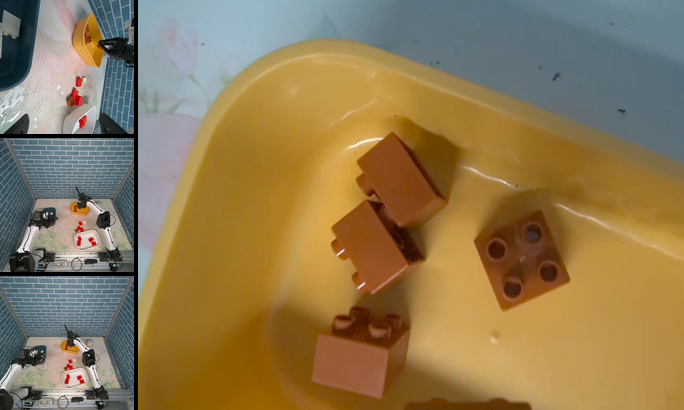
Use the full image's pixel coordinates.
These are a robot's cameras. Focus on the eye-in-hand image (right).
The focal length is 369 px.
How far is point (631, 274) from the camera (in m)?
0.18
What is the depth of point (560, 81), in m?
0.18
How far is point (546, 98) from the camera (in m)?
0.18
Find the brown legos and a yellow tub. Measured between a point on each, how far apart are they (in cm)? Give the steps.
Brown legos: pixel (521, 259), depth ≈ 16.1 cm
Yellow tub: pixel (666, 364), depth ≈ 17.4 cm
Offset across the image ≈ 8.5 cm
Depth offset = 17.4 - 16.1 = 1.3 cm
Total distance = √(offset across the image² + depth offset²) = √(8.5² + 1.3²) = 8.6 cm
